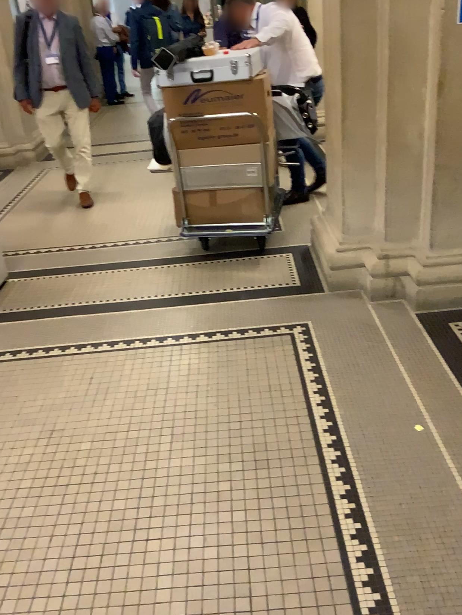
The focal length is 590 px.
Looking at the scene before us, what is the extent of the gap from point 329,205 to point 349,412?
1296 millimetres

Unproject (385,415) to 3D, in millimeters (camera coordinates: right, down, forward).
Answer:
(594, 413, 2310)

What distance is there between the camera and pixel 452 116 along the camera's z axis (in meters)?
2.63

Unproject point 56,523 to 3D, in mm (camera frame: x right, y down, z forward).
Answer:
(-575, 711, 1971)

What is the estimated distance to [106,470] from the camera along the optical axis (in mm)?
2175

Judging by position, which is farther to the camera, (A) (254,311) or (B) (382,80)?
(A) (254,311)

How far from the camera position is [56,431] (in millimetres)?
2397

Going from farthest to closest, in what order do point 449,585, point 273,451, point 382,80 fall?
point 382,80 > point 273,451 > point 449,585

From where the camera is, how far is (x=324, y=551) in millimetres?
1780

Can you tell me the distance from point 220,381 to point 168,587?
102 centimetres

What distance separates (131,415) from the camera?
246 centimetres

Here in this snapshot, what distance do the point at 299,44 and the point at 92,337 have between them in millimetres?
2254

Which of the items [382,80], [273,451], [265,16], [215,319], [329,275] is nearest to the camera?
[273,451]

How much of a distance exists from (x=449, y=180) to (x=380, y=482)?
4.89ft

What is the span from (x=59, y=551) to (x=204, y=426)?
2.34ft

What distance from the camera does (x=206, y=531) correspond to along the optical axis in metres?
1.88

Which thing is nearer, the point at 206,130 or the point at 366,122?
the point at 366,122

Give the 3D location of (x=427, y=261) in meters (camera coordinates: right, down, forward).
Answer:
(0.98, -0.23, 2.97)

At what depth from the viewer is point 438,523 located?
1.84 metres

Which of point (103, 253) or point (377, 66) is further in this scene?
point (103, 253)

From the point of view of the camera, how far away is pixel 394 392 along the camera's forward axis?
7.97ft

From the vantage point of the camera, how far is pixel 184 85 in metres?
3.38

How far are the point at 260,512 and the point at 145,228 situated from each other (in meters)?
2.93
